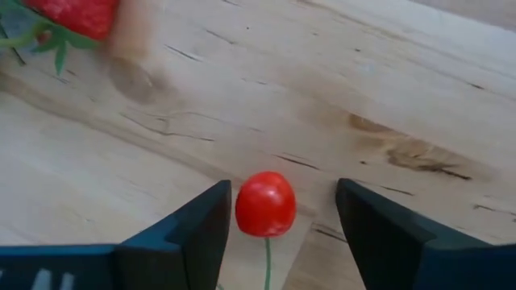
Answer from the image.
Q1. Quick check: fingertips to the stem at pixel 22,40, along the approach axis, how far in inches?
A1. 1.0

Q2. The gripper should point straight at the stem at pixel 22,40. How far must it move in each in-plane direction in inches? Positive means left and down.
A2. +4.5, -2.3

